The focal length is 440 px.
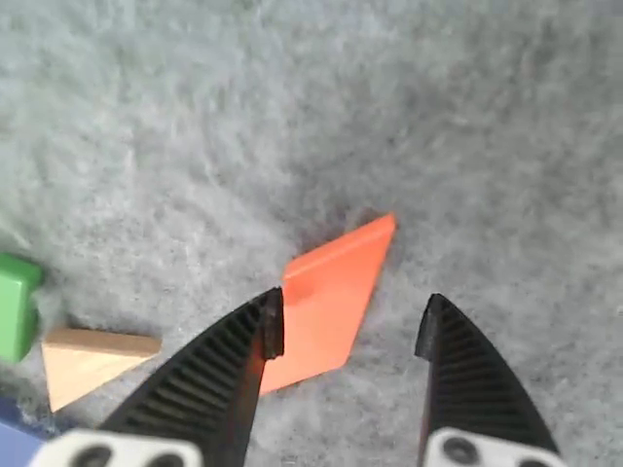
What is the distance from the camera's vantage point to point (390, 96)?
0.389 ft

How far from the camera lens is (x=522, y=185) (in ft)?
0.42

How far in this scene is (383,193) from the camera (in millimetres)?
129

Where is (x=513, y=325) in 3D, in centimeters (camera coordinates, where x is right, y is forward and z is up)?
(6.9, 14.9, -3.2)

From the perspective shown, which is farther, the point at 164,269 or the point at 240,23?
the point at 164,269

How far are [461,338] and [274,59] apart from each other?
0.08 meters

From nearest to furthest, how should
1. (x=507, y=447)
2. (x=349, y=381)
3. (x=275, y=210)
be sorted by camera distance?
(x=507, y=447)
(x=275, y=210)
(x=349, y=381)

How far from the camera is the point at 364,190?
0.13m

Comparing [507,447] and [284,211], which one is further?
[284,211]

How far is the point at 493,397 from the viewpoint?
87 millimetres

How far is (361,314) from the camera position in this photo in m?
0.14

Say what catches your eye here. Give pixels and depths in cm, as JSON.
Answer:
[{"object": "orange parallelogram", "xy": [331, 297], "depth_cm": 14.0}, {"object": "tan triangle", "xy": [88, 358], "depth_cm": 14.8}, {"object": "green square", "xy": [17, 306], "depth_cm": 13.6}]

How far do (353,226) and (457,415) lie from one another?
6.4 cm

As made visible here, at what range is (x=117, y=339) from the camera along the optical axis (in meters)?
0.15

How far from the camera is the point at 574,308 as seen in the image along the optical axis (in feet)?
0.48

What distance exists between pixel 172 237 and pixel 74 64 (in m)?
0.05

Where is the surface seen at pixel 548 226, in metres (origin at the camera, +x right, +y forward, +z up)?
(0.073, 0.135, 0.001)

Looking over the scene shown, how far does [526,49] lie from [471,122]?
0.071 feet
